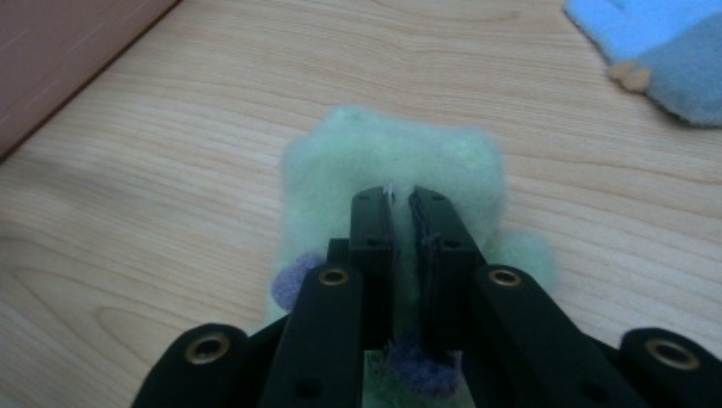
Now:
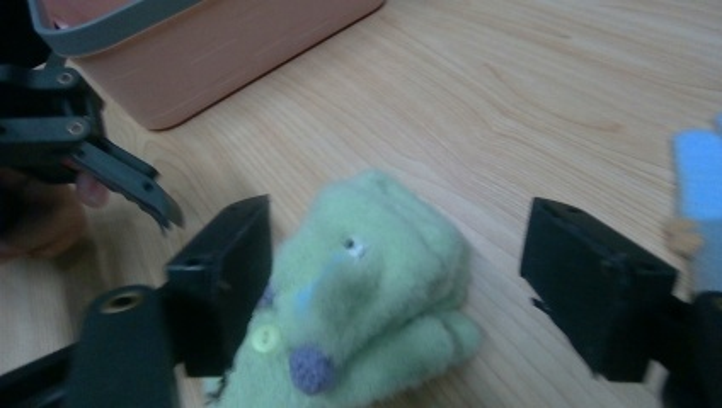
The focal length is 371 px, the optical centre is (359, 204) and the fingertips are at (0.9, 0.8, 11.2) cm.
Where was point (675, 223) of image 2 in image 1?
[615, 70]
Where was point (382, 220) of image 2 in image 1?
[397, 146]
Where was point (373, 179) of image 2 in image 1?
[347, 116]
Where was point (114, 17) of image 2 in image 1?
out of view
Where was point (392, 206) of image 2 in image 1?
[398, 128]
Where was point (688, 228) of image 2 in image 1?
[631, 67]
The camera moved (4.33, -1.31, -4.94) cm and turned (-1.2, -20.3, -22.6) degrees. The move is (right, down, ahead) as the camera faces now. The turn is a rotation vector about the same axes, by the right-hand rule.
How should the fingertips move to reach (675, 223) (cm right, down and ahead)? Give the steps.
In image 1: (615, 70)
Lens distortion: small
Without the rotation = (615, 70) rotated by (1.2, 20.3, 22.6) degrees = (947, 191)
Parallax in x = 947 - 675 = 272 px
Pixels from centre = 947 - 359 = 588 px
Depth = (focal length * move right - pixels from centre * move ahead) / parallax = (371 * 4.33 - 588 * (-4.94)) / 272 = (1606.43 - (-2904.72)) / 272 = 4511.15 / 272 = 16.6 cm
Right of the camera ~ 14.3 cm
Down from the camera ~ 0.8 cm
Offset = (right, down, depth) - fingertips = (14.3, 0.8, 16.6) - (0.9, 0.8, 11.2) = (13.4, 0.0, 5.4) cm
Between the fingers? no
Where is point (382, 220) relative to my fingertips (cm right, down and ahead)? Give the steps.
In image 1: (397, 146)
Lens distortion: small
Without the rotation = (397, 146) rotated by (1.2, 20.3, 22.6) degrees = (563, 180)
Parallax in x = 563 - 382 = 181 px
Pixels from centre = 563 - 359 = 204 px
Depth = (focal length * move right - pixels from centre * move ahead) / parallax = (371 * 4.33 - 204 * (-4.94)) / 181 = (1606.43 - (-1007.76)) / 181 = 2614.19 / 181 = 14.4 cm
Right of the camera = (x - centre x) * depth / focal length = (382 - 359) * 14.4 / 371 = 0.9 cm
Down from the camera = (y - centre y) * depth / focal length = (220 - 204) * 14.4 / 371 = 0.6 cm
Offset = (right, down, depth) - fingertips = (0.9, 0.6, 14.4) - (0.9, 0.8, 11.2) = (0.0, -0.2, 3.2) cm
Between the fingers? no
